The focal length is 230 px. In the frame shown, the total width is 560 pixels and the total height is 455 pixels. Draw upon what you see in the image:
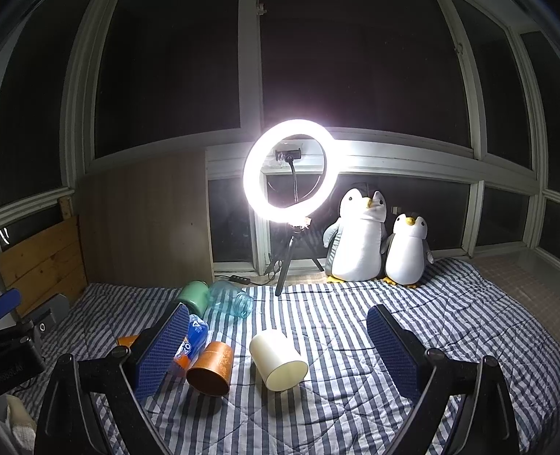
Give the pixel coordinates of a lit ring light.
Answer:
(290, 169)

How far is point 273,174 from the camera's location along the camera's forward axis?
676mm

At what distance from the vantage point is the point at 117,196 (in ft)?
1.972

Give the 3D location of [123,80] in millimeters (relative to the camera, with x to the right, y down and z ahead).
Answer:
(-569, -558, 546)

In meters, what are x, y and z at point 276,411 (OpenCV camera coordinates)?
(-0.004, 0.284, 0.264)

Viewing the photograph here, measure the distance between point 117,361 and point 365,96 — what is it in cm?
82.0

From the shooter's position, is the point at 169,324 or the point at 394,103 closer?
the point at 169,324

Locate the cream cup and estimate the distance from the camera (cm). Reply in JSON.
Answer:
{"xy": [278, 359], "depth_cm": 30.0}

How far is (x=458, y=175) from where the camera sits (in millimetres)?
633

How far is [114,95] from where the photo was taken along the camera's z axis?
559mm

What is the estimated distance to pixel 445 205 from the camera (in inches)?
28.76

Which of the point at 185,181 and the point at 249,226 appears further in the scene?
the point at 249,226

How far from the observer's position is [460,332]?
0.348 m

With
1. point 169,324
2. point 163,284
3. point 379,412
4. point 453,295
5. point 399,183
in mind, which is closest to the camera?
point 169,324

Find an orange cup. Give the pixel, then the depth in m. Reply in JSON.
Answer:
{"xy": [211, 368], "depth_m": 0.284}

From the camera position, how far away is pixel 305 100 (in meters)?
0.624

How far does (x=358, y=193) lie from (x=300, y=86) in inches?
15.09

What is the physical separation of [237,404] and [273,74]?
32.91 inches

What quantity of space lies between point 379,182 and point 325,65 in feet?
1.433

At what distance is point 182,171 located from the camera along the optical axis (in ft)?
1.960
